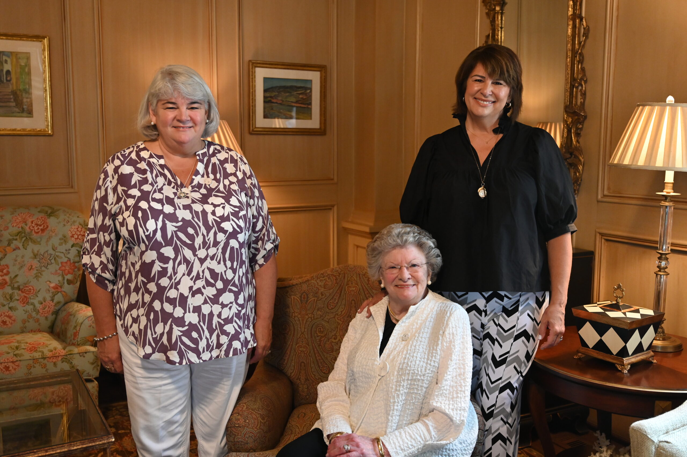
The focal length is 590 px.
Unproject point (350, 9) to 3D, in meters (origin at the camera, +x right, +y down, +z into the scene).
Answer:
(0.05, -1.61, 4.30)

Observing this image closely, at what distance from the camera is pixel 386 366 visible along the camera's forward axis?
1690mm

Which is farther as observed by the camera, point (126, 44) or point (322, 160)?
point (322, 160)

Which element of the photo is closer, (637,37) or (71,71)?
(637,37)

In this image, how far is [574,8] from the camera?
2.68 metres

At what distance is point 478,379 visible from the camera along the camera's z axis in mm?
1867

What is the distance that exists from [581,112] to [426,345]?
5.16ft

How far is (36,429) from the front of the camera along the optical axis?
1981 millimetres

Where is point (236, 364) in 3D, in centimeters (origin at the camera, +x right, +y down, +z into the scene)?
(-33, 43, 183)

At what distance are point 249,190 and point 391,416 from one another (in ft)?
2.64

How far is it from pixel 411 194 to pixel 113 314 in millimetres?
1027

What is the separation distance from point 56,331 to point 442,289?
2.36 m

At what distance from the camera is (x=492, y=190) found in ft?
5.89

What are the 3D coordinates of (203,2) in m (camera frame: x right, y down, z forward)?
(-0.92, -1.49, 3.85)

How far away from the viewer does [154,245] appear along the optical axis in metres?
1.67

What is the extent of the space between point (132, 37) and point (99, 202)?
2.32 metres

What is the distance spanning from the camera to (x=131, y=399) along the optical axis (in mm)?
1783

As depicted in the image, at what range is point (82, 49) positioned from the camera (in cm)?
355

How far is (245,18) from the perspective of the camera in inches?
157

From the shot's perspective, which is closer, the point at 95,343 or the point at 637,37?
the point at 637,37

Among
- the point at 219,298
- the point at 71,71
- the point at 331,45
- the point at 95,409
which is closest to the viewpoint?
the point at 219,298

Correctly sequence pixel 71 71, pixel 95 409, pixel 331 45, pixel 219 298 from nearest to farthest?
pixel 219 298 → pixel 95 409 → pixel 71 71 → pixel 331 45

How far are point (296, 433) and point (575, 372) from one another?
3.08ft
